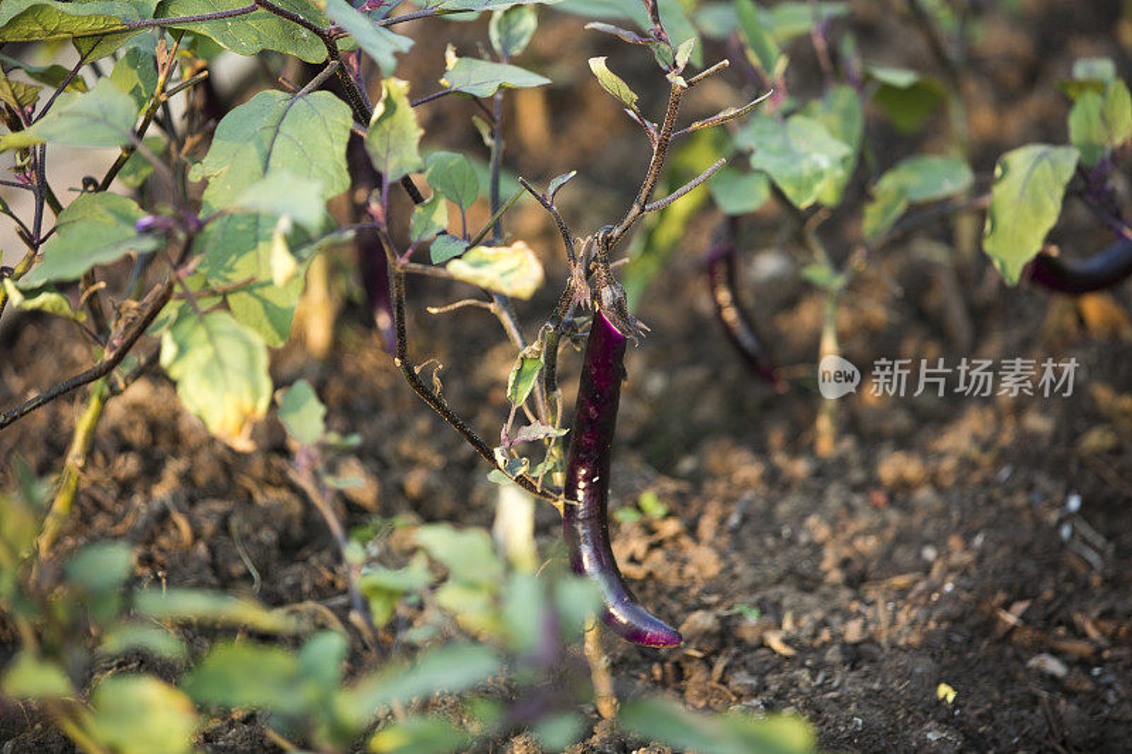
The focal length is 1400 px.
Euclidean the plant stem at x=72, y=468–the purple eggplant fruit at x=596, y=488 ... 37 centimeters
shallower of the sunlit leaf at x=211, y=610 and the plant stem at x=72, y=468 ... The sunlit leaf
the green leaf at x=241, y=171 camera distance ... 84 centimeters
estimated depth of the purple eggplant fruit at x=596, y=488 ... 94 centimeters
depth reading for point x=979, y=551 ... 116 centimeters
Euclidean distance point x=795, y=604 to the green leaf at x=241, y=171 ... 55 centimeters
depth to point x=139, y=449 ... 124 centimeters
